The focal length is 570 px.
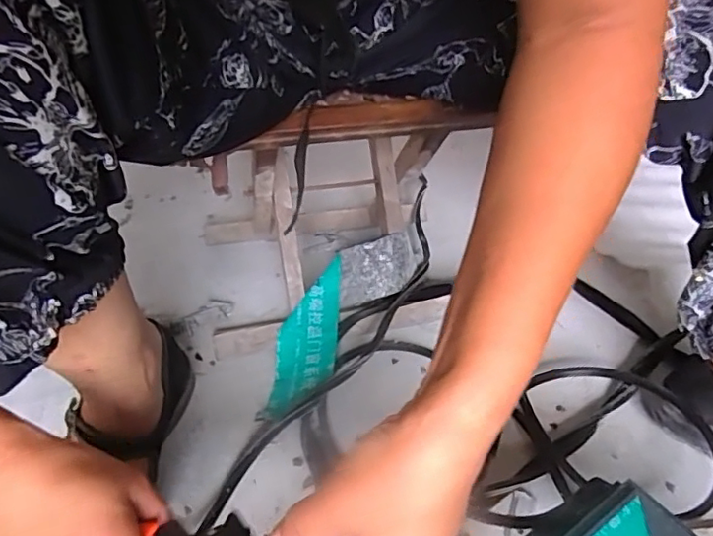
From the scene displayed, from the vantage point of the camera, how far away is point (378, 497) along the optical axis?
250 millimetres

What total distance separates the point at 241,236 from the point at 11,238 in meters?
0.530

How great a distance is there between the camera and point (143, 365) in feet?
1.391

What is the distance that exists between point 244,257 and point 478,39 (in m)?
0.437

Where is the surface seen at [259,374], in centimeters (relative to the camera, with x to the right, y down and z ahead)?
(-10.1, 11.2, 59.2)

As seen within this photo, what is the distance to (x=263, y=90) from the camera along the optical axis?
0.395 metres

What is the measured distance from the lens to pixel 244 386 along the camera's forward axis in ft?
1.914

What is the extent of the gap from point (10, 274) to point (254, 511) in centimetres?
32.1

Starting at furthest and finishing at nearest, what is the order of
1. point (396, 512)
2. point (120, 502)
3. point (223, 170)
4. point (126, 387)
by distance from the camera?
1. point (223, 170)
2. point (126, 387)
3. point (120, 502)
4. point (396, 512)

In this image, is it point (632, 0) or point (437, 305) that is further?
point (437, 305)

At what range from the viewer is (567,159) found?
0.258 m

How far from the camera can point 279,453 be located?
0.520m

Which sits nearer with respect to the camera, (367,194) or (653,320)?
(653,320)

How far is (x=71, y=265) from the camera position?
0.274m

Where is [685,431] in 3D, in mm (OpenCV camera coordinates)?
(308, 152, 529)

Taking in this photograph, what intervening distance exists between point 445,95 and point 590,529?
1.146 feet

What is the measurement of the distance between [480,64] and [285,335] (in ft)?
1.107

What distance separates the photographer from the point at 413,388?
2.006 ft

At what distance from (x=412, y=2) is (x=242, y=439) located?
1.340 ft

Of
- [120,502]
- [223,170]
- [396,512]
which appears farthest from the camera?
[223,170]

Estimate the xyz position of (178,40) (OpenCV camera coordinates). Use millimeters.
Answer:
(-92, -118, 294)

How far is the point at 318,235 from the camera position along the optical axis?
2.642ft

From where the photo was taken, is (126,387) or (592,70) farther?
(126,387)
